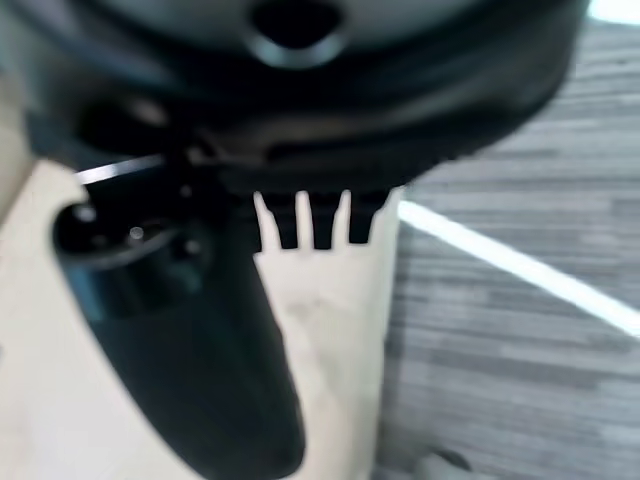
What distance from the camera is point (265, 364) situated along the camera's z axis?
8.6cm

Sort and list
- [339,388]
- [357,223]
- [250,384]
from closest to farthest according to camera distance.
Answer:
1. [250,384]
2. [357,223]
3. [339,388]

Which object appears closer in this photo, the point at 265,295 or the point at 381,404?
the point at 265,295

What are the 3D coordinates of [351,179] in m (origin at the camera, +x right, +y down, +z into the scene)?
(0.008, -0.017, 0.071)

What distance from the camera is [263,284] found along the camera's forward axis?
0.285 feet

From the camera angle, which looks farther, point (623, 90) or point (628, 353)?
point (623, 90)

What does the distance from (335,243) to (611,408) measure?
574mm

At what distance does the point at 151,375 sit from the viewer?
0.070 m

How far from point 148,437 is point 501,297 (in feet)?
2.016

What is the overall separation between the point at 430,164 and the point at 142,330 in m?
0.072

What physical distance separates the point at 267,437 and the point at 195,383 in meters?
0.039

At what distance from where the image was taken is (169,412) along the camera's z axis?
7.7cm

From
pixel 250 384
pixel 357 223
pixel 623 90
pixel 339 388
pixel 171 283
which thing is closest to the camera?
pixel 171 283

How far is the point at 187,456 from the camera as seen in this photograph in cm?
9.2

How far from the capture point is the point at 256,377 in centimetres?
8.5

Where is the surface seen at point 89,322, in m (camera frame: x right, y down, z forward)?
(-0.048, 0.015, 0.063)

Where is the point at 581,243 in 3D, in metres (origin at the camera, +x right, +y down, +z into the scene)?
(0.525, -0.014, 0.596)

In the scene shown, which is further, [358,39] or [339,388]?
[339,388]

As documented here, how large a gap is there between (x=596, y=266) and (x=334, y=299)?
1.944ft

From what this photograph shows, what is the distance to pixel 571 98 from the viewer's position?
0.716 m

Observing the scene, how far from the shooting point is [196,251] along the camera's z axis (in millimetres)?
65

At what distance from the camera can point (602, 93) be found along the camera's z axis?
27.59 inches

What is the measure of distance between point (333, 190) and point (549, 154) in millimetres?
827
